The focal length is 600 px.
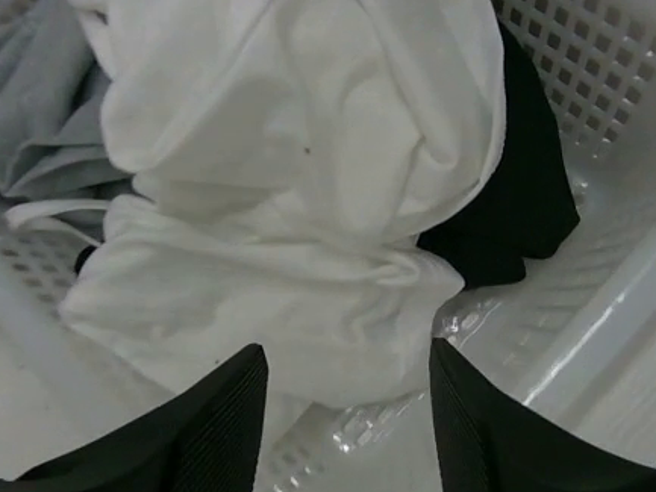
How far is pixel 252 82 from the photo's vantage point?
18.2 centimetres

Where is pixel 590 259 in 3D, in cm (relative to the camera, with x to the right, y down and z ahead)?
(11.2, 0.6, 24.9)

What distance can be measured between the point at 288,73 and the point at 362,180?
0.045m

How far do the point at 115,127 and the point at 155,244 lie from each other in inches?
2.55

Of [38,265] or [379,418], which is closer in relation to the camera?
[38,265]

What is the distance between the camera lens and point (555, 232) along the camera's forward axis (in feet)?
0.796

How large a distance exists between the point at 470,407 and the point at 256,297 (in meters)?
0.167

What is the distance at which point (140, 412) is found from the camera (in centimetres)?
23.7

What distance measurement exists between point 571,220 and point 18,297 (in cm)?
23.2

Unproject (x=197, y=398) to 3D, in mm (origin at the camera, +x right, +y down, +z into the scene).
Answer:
(-23, 28, 108)

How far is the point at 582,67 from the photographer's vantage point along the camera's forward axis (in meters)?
0.251

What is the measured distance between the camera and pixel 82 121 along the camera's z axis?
0.239 m

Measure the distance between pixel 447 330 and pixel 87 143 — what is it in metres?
0.183

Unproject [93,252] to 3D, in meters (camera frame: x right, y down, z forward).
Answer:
(-0.096, 0.003, 0.250)

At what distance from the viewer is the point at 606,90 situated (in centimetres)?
24.9

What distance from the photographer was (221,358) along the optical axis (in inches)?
10.13

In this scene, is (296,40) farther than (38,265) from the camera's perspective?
No

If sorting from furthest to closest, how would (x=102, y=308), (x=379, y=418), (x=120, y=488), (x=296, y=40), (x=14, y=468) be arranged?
(x=14, y=468) > (x=379, y=418) > (x=102, y=308) > (x=296, y=40) > (x=120, y=488)

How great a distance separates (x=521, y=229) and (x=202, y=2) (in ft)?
0.493

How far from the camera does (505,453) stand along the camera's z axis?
7.7 centimetres

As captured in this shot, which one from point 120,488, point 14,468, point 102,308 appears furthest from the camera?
point 14,468

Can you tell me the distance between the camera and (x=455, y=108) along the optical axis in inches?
7.78

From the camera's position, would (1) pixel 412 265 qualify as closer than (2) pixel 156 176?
No
